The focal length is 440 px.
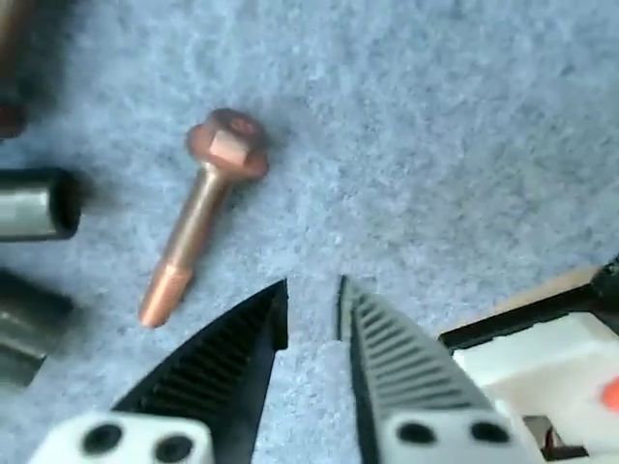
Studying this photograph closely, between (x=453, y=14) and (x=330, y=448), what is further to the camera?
(x=330, y=448)

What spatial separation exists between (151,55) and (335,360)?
0.12 meters

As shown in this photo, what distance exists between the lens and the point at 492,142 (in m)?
0.12

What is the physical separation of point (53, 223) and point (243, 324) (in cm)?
4.9

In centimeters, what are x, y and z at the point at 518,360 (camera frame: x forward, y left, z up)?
(15.4, -7.4, -4.5)

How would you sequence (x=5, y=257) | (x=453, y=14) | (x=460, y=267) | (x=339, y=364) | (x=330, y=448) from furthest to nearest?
(x=330, y=448) → (x=339, y=364) → (x=460, y=267) → (x=5, y=257) → (x=453, y=14)

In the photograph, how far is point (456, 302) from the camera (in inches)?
6.01

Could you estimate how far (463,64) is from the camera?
10.6cm

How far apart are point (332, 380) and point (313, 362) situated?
0.01m

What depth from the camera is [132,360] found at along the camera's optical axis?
14.9 centimetres

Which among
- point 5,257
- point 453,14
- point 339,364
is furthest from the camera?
point 339,364

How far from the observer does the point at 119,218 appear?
0.12 metres

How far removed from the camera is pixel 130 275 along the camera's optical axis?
0.423 feet

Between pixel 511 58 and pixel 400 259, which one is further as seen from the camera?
pixel 400 259

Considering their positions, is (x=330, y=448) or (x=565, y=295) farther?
(x=330, y=448)

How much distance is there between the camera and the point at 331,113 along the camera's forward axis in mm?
109

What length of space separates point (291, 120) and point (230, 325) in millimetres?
53

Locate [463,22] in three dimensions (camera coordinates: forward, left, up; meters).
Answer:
(0.101, -0.035, 0.048)

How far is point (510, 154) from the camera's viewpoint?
12.2cm

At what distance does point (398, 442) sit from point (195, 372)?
0.04 meters

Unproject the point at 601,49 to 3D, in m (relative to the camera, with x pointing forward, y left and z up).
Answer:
(0.108, -0.073, 0.045)

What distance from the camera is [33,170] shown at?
9.9 cm

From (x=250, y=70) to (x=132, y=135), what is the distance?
3.2 centimetres
